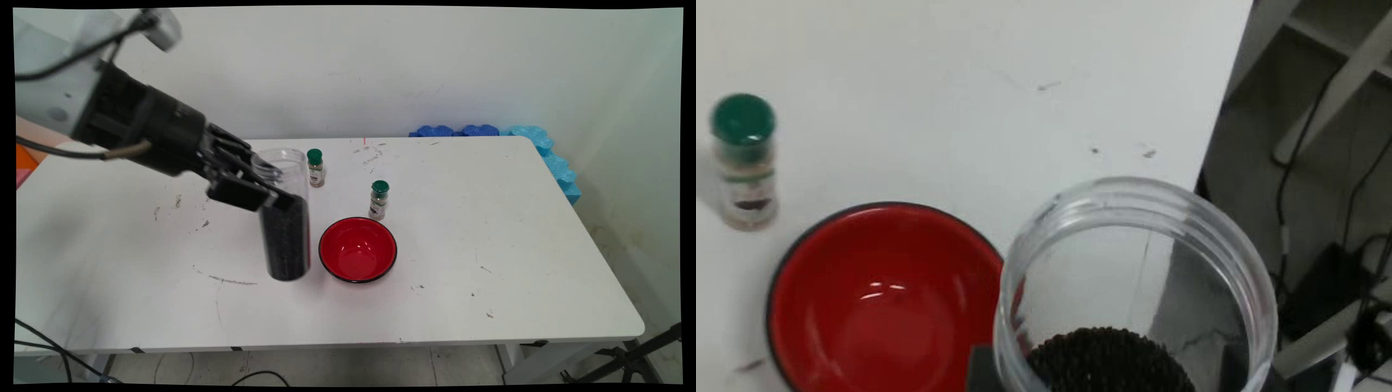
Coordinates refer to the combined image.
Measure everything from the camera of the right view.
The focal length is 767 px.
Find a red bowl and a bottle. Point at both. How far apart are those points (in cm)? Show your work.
Red bowl: at (883, 315), depth ≈ 51.7 cm
Bottle: at (744, 160), depth ≈ 45.8 cm
Offset across the image ≈ 11.8 cm
Depth offset = 51.7 - 45.8 = 5.9 cm
Total distance = √(offset across the image² + depth offset²) = √(11.8² + 5.9²) = 13.2 cm
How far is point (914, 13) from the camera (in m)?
0.645
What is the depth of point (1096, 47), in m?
0.671
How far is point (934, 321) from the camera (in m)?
0.520
